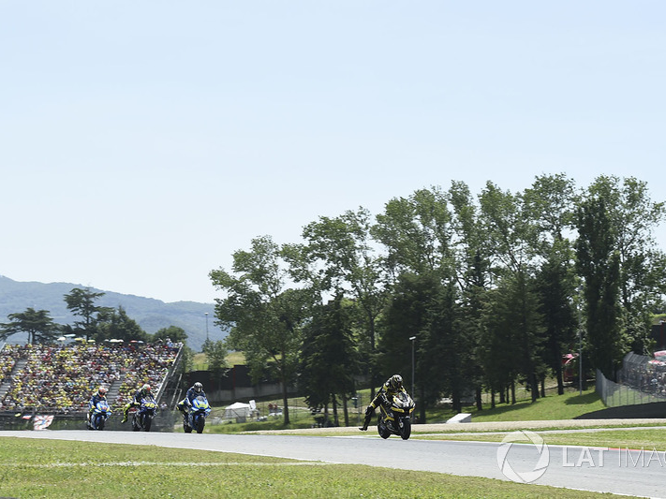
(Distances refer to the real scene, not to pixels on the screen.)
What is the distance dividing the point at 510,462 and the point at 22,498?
37.2 feet

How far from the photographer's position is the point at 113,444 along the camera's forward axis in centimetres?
2543

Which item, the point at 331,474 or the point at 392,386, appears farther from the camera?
the point at 392,386

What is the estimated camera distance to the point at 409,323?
75.4m

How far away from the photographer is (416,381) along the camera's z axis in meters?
73.1

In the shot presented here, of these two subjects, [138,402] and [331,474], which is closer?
[331,474]

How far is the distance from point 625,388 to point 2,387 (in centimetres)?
5768

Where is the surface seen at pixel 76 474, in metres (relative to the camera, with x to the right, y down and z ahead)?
(-4.92, 4.31, 16.05)

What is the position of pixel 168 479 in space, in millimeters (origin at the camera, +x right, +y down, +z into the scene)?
(-3057, 4276, 15508)

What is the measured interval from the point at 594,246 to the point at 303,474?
177ft

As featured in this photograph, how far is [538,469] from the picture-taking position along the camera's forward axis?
60.1 feet

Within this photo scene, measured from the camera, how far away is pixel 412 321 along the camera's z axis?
7537 cm

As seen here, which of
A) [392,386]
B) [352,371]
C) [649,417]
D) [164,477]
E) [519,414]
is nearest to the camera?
[164,477]

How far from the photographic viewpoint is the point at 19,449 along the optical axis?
71.7 feet

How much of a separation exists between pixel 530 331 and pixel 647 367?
67.1 ft

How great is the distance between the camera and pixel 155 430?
4874cm

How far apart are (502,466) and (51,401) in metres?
63.1

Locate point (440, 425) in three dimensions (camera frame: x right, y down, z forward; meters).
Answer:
(5.11, 8.35, 39.38)

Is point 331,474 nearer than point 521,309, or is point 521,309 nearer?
point 331,474

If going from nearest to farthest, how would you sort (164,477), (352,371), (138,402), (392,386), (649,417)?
(164,477) → (392,386) → (138,402) → (649,417) → (352,371)

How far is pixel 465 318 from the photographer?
77.8m

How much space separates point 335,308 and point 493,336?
1515 centimetres

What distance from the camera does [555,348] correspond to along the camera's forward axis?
77415 mm
